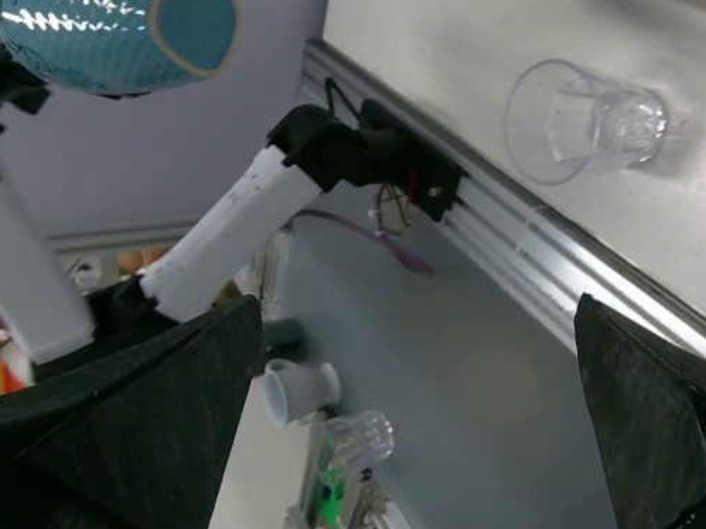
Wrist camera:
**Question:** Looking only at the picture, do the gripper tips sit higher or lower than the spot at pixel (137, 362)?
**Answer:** In the picture, the gripper tips appear higher than the spot at pixel (137, 362).

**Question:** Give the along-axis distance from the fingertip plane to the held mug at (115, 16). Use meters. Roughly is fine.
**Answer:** The held mug at (115, 16): 0.15 meters.

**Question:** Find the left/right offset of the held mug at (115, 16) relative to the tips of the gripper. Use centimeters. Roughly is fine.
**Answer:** Approximately 14 centimeters to the left.

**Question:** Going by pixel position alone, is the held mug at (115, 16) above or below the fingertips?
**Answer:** The held mug at (115, 16) appears above the fingertips in the photo.

